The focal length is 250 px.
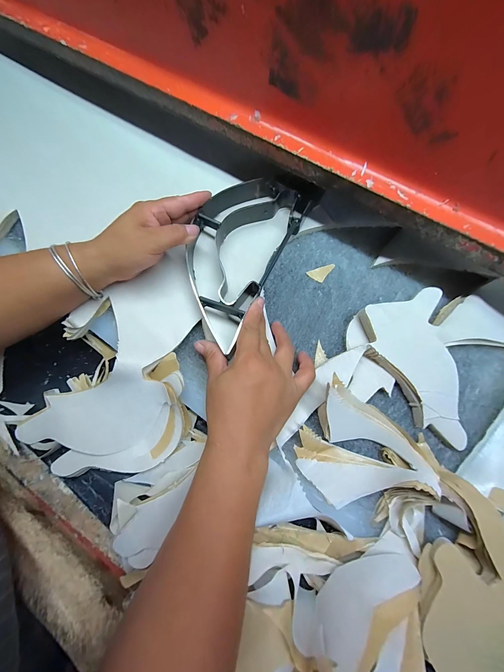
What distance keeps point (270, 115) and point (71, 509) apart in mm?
483

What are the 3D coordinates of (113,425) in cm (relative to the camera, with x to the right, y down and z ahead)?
(-15.4, 10.0, 28.1)

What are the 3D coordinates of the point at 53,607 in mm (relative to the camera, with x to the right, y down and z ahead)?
(-172, 236, 219)

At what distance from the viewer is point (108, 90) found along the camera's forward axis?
369 mm

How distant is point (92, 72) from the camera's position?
1.167 feet

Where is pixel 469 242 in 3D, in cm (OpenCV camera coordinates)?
(20.9, -9.0, 24.2)

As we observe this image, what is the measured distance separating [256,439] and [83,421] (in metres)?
0.196

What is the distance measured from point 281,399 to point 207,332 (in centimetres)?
12.4

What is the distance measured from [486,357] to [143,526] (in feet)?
1.349

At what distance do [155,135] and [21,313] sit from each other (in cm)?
33.0

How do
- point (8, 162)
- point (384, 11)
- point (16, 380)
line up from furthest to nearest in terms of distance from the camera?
1. point (8, 162)
2. point (16, 380)
3. point (384, 11)

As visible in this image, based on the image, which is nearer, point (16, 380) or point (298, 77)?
point (298, 77)

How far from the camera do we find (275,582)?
227 mm

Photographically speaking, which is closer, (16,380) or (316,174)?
(316,174)

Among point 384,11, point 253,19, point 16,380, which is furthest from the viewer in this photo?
point 16,380

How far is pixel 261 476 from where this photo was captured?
21.8cm

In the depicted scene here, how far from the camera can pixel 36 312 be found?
0.869ft

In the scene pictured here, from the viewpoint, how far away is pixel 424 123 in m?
0.212

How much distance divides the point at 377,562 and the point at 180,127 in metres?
0.542

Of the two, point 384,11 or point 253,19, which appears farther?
point 253,19

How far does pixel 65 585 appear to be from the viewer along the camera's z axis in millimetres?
228

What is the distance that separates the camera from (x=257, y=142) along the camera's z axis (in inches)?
11.55

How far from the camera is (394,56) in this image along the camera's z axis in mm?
190
